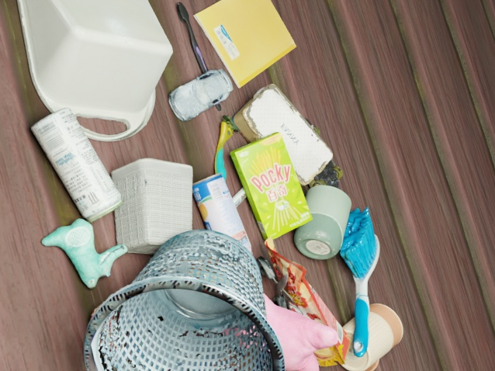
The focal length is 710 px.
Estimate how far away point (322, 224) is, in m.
1.189
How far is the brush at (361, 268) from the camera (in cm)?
122.4
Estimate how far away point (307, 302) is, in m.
1.070
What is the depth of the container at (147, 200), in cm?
98.2
